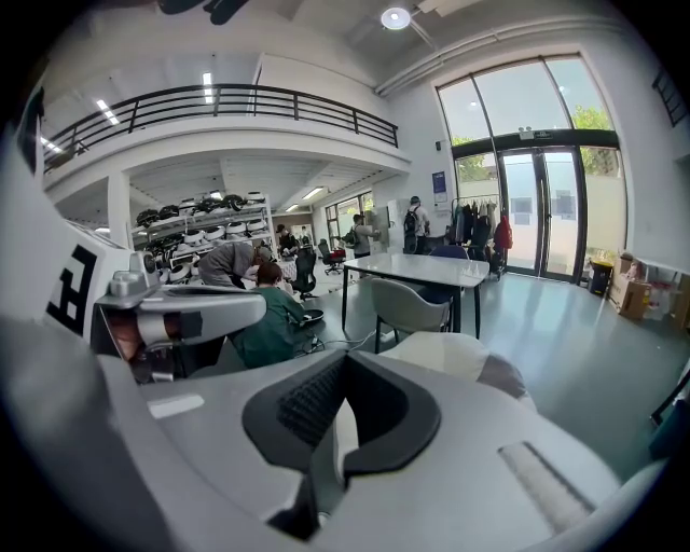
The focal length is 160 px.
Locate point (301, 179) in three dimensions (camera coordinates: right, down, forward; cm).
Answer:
(-122.3, -241.1, 377.4)

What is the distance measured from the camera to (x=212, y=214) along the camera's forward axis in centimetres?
162.5

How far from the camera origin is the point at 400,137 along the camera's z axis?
317.6 centimetres

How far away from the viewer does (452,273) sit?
35.91 inches

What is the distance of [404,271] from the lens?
1.07 m

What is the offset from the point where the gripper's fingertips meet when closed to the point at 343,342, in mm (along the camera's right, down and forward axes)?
(-45, 609, 1379)

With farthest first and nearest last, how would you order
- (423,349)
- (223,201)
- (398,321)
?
(223,201), (398,321), (423,349)

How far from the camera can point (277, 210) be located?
5.71 metres

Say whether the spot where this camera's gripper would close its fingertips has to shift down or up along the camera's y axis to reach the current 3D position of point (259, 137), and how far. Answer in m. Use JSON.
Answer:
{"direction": "up", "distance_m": 1.841}

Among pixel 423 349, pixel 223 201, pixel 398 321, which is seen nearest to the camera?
pixel 423 349

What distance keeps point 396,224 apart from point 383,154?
1.53 m

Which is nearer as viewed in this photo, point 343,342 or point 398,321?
point 398,321

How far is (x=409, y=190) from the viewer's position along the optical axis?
351.1cm

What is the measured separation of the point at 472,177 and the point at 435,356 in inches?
142.78

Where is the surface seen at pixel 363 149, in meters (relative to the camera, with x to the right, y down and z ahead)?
(0.275, -2.282, 2.576)

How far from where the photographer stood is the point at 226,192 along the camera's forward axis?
293.3 centimetres

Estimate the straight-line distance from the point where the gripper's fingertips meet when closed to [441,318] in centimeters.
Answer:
81.6

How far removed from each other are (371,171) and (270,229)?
3320 millimetres

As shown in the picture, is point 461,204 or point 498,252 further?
point 461,204

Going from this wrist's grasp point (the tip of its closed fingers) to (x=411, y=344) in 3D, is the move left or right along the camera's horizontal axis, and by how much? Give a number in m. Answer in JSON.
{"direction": "right", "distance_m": 0.310}

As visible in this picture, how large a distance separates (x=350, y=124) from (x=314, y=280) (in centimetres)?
318.3

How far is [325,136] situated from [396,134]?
7.536ft

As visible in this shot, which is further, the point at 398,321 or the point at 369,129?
the point at 369,129

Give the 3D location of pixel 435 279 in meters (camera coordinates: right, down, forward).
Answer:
(0.478, 0.037, 0.844)

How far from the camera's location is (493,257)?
2.39m

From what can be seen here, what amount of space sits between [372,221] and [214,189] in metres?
4.00

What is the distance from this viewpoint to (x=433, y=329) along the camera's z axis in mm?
770
